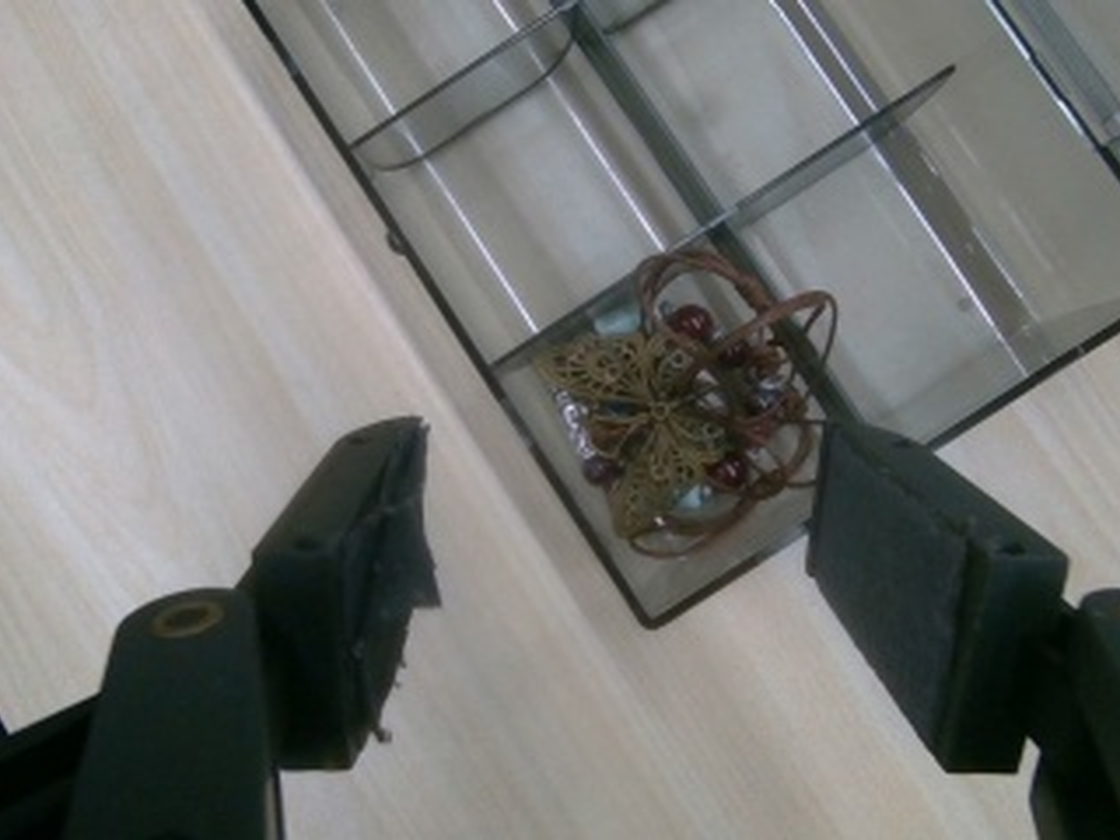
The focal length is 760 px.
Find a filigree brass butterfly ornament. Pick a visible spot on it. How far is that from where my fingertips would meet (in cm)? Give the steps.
Where the fingertips would meet: pixel (608, 464), depth ≈ 11.2 cm
Filigree brass butterfly ornament: pixel (680, 393), depth ≈ 17.4 cm
Forward = object depth - fingertip depth = 17.4 - 11.2 = 6.2 cm
Right of the fingertips ≈ 2.1 cm
Down from the fingertips ≈ -1.2 cm
Straight-line distance = √(forward² + right² + down²) = √(6.2² + 2.1² + (-1.2)²) = 6.7 cm
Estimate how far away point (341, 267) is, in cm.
19.4
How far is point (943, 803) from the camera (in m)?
0.19
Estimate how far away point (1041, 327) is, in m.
0.18
